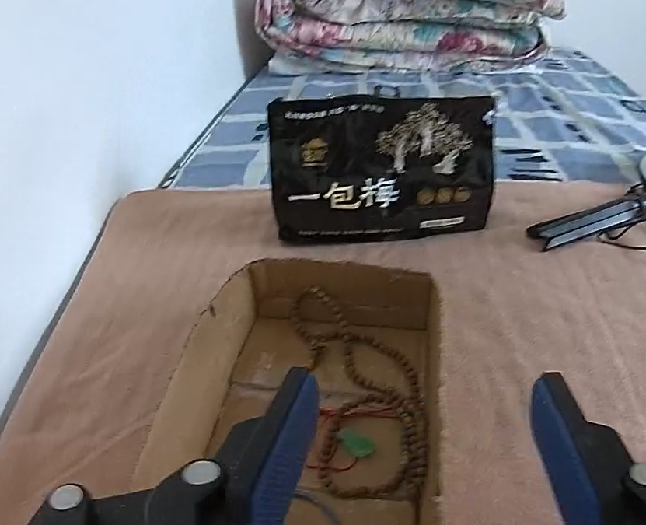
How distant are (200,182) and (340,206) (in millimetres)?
294

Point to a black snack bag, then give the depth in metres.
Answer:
(385,180), 0.483 metres

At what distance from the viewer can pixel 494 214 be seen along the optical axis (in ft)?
1.760

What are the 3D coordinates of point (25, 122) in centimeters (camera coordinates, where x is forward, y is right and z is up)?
(40.7, -31.1, 13.6)

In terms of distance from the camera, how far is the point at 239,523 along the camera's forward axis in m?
0.077

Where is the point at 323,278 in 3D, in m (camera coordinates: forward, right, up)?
(0.397, 0.000, -0.013)

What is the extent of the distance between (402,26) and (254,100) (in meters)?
0.389

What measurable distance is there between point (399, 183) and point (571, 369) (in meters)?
0.251

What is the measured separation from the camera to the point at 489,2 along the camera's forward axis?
952mm

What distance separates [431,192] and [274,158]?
0.164m

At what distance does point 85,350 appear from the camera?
41.4 cm

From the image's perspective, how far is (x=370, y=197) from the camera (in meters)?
0.485

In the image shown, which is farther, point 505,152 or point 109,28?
point 505,152

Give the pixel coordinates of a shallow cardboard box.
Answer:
(433,359)

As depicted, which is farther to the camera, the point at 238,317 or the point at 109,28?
the point at 109,28

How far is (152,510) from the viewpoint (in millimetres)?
75

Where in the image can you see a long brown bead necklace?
[377, 383]

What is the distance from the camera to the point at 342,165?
18.77 inches

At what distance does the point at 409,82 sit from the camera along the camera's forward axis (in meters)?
1.019

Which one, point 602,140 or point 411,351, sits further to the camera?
point 602,140

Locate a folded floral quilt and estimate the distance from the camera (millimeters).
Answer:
(408, 9), 996 millimeters
